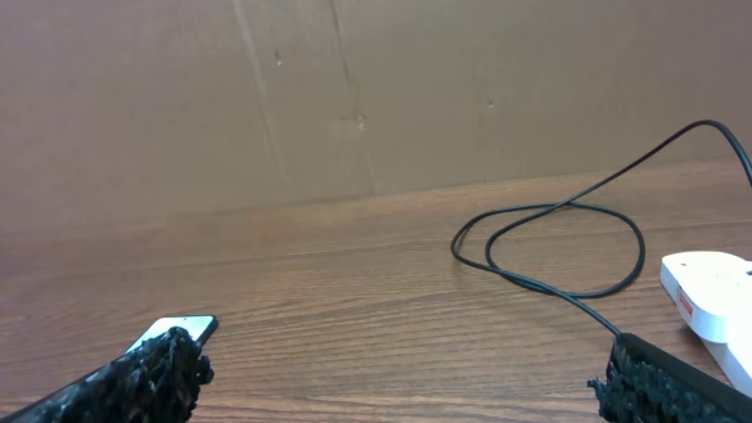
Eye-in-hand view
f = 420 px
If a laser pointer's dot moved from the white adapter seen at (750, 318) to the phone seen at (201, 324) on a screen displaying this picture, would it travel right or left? left
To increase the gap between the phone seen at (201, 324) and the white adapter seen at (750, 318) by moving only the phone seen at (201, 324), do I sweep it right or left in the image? left
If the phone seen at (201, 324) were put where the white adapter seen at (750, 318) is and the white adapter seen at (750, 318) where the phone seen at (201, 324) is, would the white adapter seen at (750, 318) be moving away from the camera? yes
